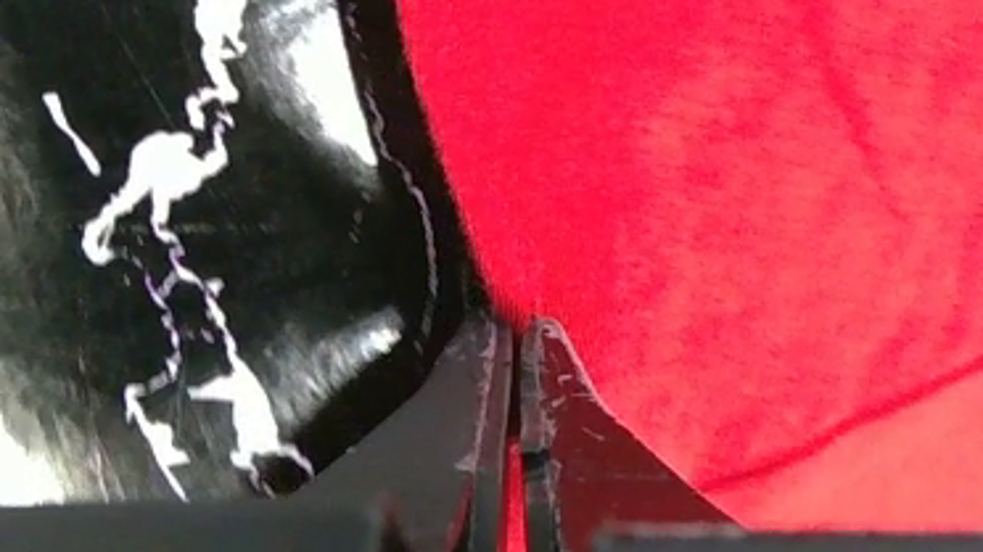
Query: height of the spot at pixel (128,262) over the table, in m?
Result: 0.000 meters.
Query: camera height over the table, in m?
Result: 0.139 meters.
